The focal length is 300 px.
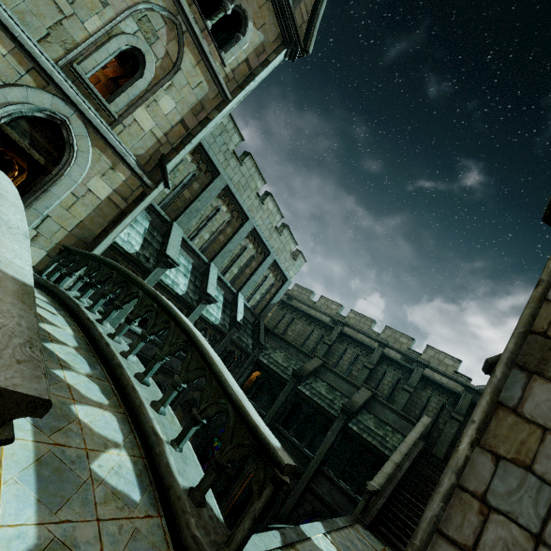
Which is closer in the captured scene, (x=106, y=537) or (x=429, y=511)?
(x=429, y=511)

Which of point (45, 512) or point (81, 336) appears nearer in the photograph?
point (45, 512)

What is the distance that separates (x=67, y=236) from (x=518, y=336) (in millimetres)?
10684

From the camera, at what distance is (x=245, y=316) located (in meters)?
20.2

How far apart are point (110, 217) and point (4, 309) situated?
935 cm

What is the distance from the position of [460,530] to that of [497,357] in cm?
778

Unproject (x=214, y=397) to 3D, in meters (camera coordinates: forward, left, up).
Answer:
(4.16, 0.87, -1.72)

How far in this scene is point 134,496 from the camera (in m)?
3.18

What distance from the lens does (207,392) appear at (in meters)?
4.21

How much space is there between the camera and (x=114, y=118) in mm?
9033

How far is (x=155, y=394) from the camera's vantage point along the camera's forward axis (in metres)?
4.79

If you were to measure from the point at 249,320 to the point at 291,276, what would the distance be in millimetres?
4576

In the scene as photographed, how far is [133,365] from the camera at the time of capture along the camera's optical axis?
5181mm

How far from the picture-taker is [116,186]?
9.52 m

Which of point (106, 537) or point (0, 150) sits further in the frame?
point (0, 150)

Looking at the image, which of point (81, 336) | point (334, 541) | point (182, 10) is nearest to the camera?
point (81, 336)

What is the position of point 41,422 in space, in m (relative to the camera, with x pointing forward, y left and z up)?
(2.96, 2.35, -1.48)

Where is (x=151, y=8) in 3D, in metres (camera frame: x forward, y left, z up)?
(8.86, 3.63, 7.75)

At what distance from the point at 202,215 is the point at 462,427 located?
19.0 m

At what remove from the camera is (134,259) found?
1198 cm

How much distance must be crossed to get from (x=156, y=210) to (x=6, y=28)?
7.12 m

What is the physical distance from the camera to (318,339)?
79.2 feet

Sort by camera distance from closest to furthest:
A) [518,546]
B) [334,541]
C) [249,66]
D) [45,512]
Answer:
1. [518,546]
2. [45,512]
3. [334,541]
4. [249,66]
